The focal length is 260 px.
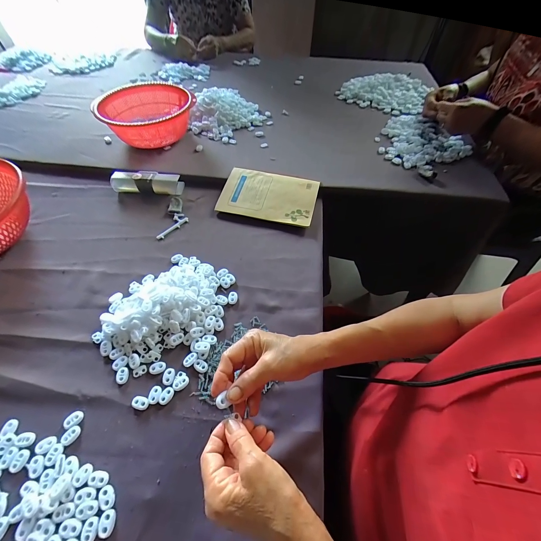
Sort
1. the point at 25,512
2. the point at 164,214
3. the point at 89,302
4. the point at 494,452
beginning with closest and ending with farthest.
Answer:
the point at 494,452
the point at 25,512
the point at 89,302
the point at 164,214

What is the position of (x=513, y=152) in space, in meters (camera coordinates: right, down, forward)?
(0.604, -0.294, 0.636)

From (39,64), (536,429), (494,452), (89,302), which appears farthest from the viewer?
(39,64)

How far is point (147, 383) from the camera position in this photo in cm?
36.2

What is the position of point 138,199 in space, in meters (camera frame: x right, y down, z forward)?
(-0.308, -0.166, 0.595)

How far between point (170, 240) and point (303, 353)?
37.3cm

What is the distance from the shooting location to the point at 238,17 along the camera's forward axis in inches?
48.80

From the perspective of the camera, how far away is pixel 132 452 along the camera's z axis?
0.317 m

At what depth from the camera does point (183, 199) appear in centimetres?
59.4

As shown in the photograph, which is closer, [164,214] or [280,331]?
[280,331]

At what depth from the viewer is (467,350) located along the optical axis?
10.37 inches

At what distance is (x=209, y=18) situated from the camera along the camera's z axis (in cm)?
119.8

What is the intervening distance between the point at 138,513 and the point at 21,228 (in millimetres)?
526

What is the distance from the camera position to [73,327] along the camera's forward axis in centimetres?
41.1

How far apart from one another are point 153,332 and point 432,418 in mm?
381

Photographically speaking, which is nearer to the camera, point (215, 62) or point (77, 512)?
point (77, 512)

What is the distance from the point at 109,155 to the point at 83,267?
0.373 metres

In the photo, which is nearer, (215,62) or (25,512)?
(25,512)

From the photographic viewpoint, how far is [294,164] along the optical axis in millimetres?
1130

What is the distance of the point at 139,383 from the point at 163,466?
10.8 centimetres

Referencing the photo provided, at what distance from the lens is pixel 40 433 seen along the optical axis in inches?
12.91

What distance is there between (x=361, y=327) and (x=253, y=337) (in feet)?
0.446

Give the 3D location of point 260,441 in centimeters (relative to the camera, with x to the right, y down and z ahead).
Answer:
(-1.0, 17.7, 26.6)
